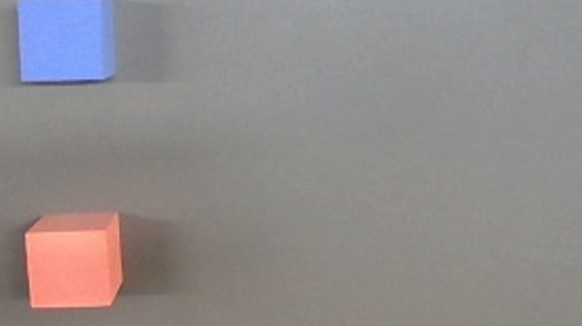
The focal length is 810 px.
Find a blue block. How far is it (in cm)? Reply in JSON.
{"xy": [65, 34], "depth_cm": 58.2}
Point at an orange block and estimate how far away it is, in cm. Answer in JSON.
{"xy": [74, 264], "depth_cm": 61.3}
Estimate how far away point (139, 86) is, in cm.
64.9
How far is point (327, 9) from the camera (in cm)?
63.7
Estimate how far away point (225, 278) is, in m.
0.677
